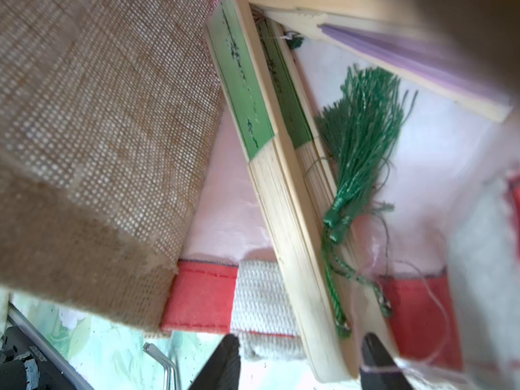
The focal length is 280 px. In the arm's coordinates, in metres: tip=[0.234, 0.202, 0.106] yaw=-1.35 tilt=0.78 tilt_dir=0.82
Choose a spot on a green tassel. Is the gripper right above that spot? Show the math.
Green tassel: pixel (371, 93)
Going straight down, the gripper lands at: (336, 319)
Gap right in the image ≈ 0.017 m
Gap up in the image ≈ 0.097 m
Image right, in the arm's axes = (cos(yaw), sin(yaw)) = (cos(-1.35), sin(-1.35)) = (0.219, -0.976)
Image up, in the arm's axes = (-sin(yaw), cos(yaw)) = (0.976, 0.219)
Move = gap right × image right + gap up × image up = 0.017 × (0.219, -0.976) + 0.097 × (0.976, 0.219) = (0.098, 0.005) m
New position = tip + move = (0.234, 0.202) + (0.098, 0.005) = (0.332, 0.207) m
Length of the move = √(0.098² + 0.005²) = 0.098 m
Lined up (within 0.02 m)? 0.098 ≥ 0.02, so no
